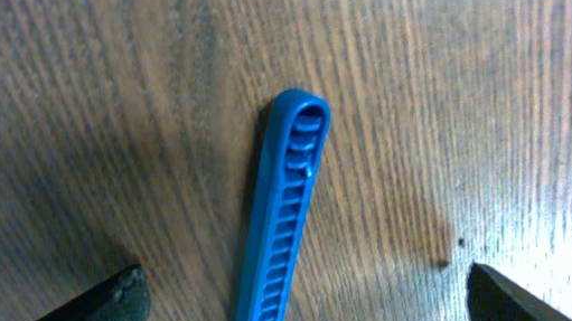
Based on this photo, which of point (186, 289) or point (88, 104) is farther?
point (186, 289)

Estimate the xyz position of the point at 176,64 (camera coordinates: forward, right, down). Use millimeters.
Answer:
(79, -24, -21)

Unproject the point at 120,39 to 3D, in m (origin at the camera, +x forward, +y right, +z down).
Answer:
(0.077, -0.035, -0.026)

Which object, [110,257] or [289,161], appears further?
[110,257]

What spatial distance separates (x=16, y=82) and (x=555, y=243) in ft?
0.469

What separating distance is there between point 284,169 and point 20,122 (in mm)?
61

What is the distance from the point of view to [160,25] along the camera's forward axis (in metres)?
0.076

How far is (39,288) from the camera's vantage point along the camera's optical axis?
100mm

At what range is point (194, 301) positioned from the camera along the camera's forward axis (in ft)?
0.341

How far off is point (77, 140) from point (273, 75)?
0.048 m

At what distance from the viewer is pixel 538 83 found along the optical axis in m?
0.083

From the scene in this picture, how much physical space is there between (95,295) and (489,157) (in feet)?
0.317

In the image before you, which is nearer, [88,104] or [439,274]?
[88,104]

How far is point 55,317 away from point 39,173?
36mm

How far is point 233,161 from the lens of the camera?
0.088m

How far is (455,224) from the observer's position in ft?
0.318

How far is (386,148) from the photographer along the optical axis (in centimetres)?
8.8

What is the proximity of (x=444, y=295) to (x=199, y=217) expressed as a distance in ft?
0.245

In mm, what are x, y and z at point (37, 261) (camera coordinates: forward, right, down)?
(97, -65, 26)

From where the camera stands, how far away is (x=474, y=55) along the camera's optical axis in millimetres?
80

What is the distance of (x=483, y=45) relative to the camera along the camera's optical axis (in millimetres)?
79
